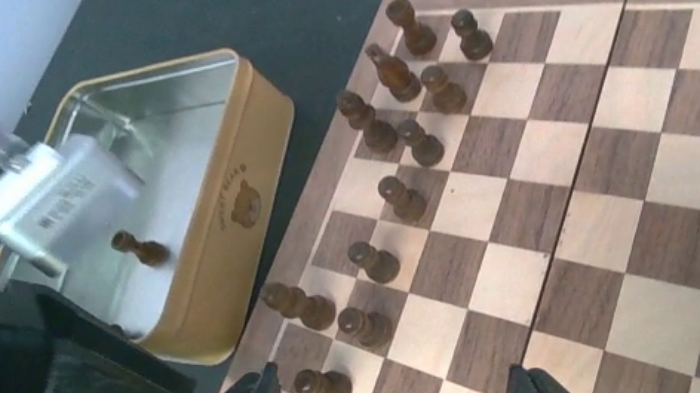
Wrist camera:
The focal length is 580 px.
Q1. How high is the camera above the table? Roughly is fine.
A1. 25 cm.

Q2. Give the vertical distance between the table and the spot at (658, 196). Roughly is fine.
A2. 2 cm.

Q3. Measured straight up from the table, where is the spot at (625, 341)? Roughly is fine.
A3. 2 cm.

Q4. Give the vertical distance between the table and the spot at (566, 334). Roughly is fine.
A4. 2 cm.

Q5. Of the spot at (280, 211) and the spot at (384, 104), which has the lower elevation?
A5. The spot at (280, 211).

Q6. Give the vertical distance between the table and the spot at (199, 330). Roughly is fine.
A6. 3 cm.

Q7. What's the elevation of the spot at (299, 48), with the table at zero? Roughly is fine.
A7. 0 cm.

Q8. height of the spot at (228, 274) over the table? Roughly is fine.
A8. 2 cm.

